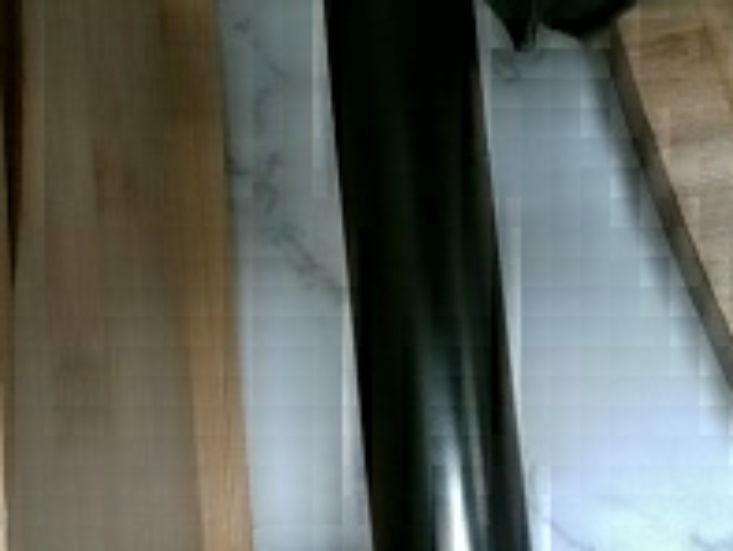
> How far is the spot at (243, 541) from where the picture was taken?
(A) 44.3 cm
(B) 21.8 cm
(C) 10.8 cm
(D) 89.7 cm
B
> how far away is the spot at (708, 288) from the camera in this shot
(A) 30.4 cm
(B) 63.5 cm
(C) 21.0 cm
(D) 44.0 cm
C
> distance camera the spot at (653, 169)
(A) 13.0 cm
(B) 35.6 cm
(C) 21.5 cm
C
> Give an estimate of the distance between the spot at (634, 169) and the spot at (653, 169).
0.5 cm
